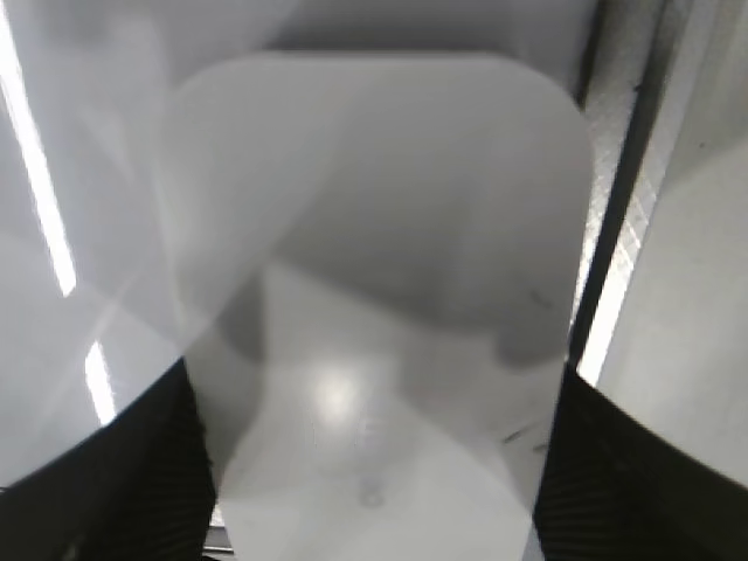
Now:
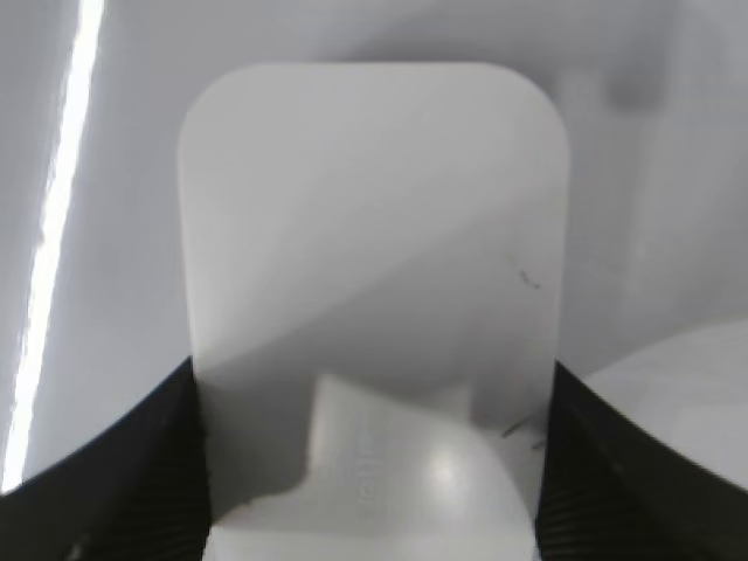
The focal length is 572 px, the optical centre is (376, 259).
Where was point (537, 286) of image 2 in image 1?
moved
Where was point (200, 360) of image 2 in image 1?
moved
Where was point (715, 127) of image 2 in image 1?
out of view
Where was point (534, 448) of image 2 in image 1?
moved
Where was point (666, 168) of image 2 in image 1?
out of view
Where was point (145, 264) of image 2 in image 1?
out of view
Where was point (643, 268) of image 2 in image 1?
out of view
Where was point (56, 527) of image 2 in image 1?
on the gripper
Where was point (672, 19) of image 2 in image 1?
out of view
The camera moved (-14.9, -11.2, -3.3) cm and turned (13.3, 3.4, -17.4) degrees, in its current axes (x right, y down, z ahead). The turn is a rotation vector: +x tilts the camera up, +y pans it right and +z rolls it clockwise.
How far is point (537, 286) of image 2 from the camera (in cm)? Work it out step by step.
In image 1: it moved, so can't triangulate
Depth ≈ 9.4 cm
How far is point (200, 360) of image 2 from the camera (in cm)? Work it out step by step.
In image 1: it moved, so can't triangulate
Depth ≈ 9.8 cm
